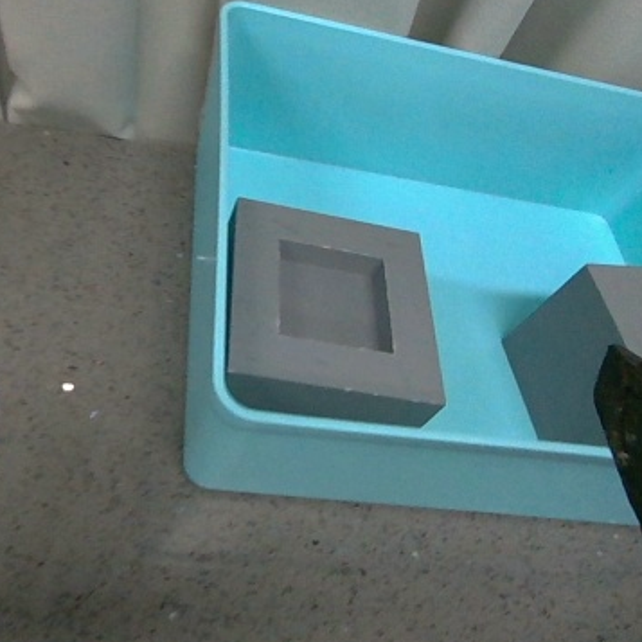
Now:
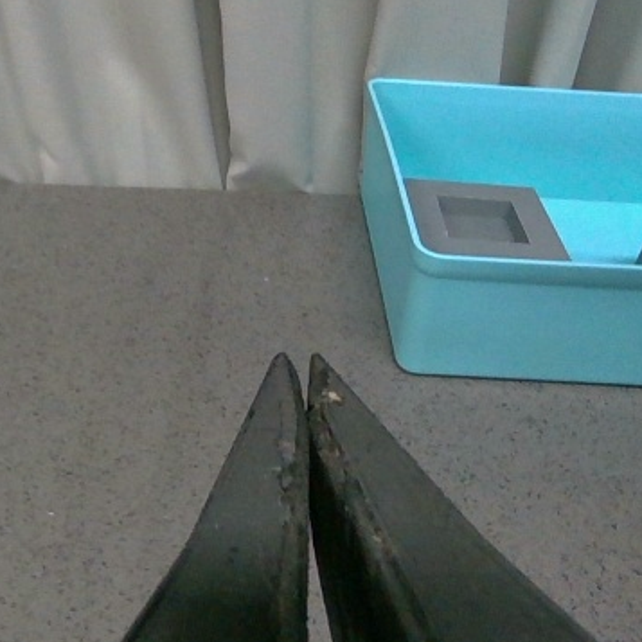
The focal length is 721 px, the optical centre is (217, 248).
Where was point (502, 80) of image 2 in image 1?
[411, 24]
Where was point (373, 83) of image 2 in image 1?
[229, 8]
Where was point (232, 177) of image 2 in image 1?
[15, 107]
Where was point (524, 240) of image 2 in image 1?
[386, 342]
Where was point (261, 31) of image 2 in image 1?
out of view
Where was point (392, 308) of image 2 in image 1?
[190, 393]
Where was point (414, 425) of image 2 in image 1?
[187, 582]
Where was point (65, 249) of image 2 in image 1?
out of view
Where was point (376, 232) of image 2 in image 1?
[195, 245]
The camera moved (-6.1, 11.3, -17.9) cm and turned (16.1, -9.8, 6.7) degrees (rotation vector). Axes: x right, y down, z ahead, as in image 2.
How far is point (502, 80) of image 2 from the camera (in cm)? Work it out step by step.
Match in image 1: (411, 24)
Lens distortion: small
Without the rotation = (411, 24) rotated by (-16.1, 9.8, -6.7) degrees = (521, 199)
Parallax in y = 199 - 80 = 119 px
Pixels from centre = 199 - 248 = -49 px
Depth = (focal length · move down - pixels from centre · move ahead) / parallax = (721 · 11.3 - (-49) · (-17.9)) / 119 = (8147.3 - 877.1) / 119 = 7270.2 / 119 = 61.1 cm
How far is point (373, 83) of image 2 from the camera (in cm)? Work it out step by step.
Match in image 1: (229, 8)
Lens distortion: small
Without the rotation = (229, 8) rotated by (-16.1, 9.8, -6.7) degrees = (335, 210)
Parallax in y = 210 - 83 = 127 px
Pixels from centre = 210 - 248 = -38 px
Depth = (focal length · move down - pixels from centre · move ahead) / parallax = (721 · 11.3 - (-38) · (-17.9)) / 127 = (8147.3 - 680.2) / 127 = 7467.1 / 127 = 58.8 cm
